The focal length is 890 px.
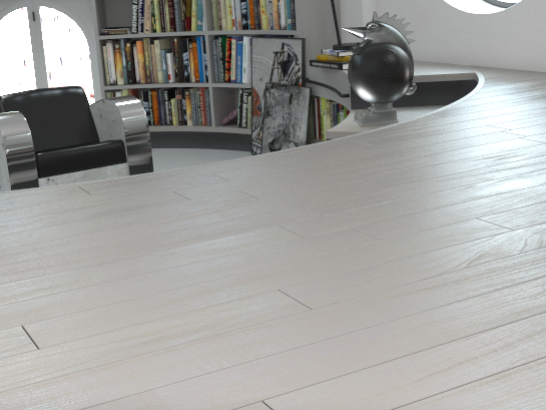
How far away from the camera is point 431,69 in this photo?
512cm

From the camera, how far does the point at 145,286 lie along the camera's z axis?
1.83 meters

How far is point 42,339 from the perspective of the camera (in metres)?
1.59

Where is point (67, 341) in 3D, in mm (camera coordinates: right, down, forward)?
(-361, 239, 1573)

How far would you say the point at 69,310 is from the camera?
5.64 ft

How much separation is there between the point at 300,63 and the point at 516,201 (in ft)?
12.6

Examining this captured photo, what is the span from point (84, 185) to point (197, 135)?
4138 millimetres

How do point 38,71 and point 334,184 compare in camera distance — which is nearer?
point 334,184

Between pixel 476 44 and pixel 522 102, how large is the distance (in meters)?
1.44

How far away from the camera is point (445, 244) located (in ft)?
6.46

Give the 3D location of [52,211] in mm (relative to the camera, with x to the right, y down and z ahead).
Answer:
(-613, 16, 2474)

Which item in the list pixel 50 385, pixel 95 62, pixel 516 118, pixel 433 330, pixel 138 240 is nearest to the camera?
pixel 50 385

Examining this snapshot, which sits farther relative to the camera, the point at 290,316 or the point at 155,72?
the point at 155,72

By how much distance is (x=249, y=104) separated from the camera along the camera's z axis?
6534 mm

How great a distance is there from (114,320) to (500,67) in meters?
3.81

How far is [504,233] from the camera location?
202cm

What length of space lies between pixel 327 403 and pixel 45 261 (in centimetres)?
97

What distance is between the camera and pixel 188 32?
21.9 feet

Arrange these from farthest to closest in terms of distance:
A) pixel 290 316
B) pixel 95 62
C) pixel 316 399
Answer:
pixel 95 62
pixel 290 316
pixel 316 399

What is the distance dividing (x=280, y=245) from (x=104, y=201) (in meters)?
0.71

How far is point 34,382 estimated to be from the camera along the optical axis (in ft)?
4.66

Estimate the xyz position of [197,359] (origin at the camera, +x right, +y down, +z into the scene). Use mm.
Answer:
(-123, 252, 1464)

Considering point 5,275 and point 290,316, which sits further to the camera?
point 5,275
